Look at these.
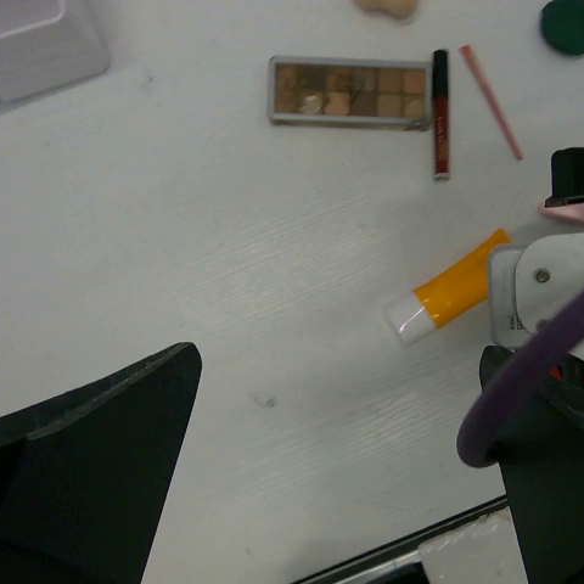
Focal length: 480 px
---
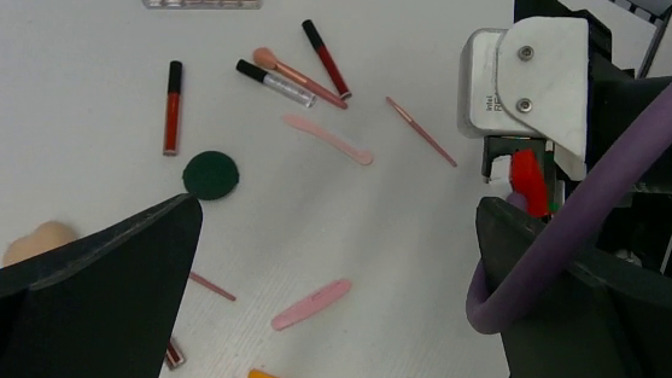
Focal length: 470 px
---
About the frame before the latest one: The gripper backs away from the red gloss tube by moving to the left.
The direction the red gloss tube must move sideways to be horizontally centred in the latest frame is right.
